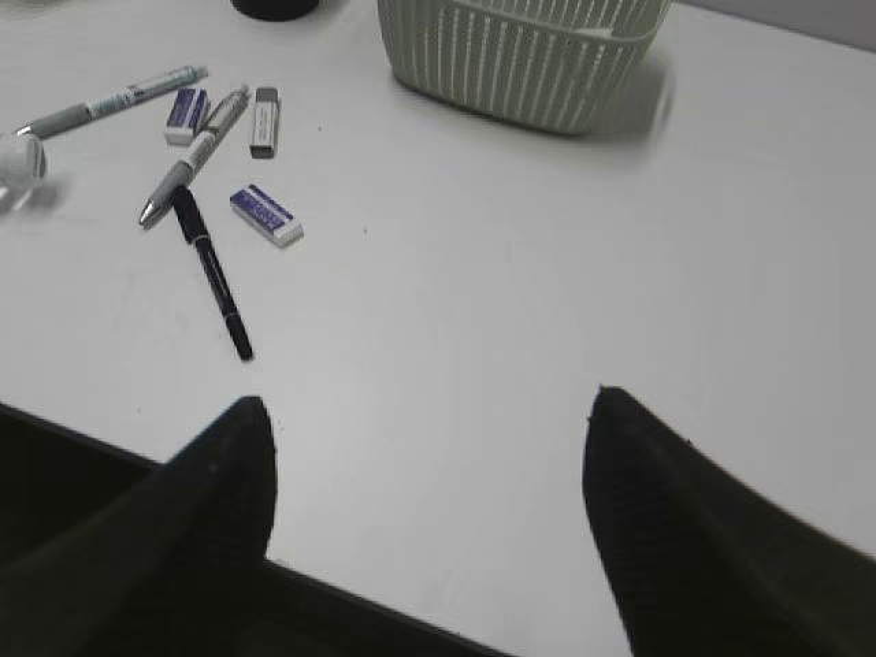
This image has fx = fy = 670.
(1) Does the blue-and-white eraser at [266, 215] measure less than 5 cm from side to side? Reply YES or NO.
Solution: YES.
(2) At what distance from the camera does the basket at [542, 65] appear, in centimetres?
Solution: 45 cm.
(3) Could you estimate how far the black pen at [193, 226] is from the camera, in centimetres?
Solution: 42 cm.
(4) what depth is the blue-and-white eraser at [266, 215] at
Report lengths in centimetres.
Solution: 42 cm.
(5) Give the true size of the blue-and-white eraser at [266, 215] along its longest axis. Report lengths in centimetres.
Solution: 5 cm.
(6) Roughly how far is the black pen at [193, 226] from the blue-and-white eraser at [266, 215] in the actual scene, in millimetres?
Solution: 44 mm.
